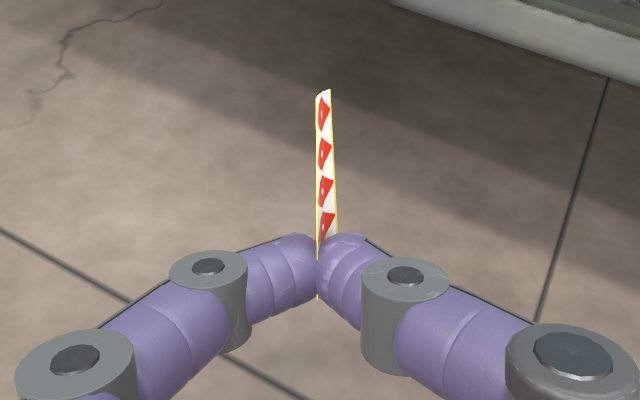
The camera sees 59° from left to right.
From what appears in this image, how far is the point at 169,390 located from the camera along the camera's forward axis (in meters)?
0.097

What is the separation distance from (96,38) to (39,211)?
49.6 cm

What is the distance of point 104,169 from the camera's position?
0.976 meters

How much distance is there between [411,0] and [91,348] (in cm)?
143.6

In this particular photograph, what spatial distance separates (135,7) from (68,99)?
1.163 ft

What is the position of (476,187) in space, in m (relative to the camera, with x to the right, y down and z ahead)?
(0.282, -0.023, 1.021)

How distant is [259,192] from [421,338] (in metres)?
0.880

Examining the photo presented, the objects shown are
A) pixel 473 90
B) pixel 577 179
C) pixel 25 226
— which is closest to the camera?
pixel 25 226

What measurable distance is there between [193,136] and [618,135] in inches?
33.40

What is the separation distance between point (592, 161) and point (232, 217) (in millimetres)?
697

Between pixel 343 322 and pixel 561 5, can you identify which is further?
pixel 561 5

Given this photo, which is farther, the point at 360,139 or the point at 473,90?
the point at 473,90

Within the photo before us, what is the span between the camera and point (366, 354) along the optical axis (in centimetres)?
11.3

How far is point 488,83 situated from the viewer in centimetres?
124.0

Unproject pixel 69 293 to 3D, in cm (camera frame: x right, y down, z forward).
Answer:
(-35.8, 13.4, 81.0)

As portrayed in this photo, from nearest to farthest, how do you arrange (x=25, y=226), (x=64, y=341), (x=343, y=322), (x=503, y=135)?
(x=64, y=341) → (x=343, y=322) → (x=25, y=226) → (x=503, y=135)

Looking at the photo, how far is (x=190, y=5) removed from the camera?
1.354 meters

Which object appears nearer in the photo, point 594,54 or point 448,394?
point 448,394

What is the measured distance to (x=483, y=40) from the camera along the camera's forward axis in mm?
1356

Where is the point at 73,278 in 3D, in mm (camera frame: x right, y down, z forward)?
(-359, 114, 827)

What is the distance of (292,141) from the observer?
106.3 centimetres

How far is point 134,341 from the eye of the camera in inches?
3.72

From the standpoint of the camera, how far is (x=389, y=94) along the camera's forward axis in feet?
3.885
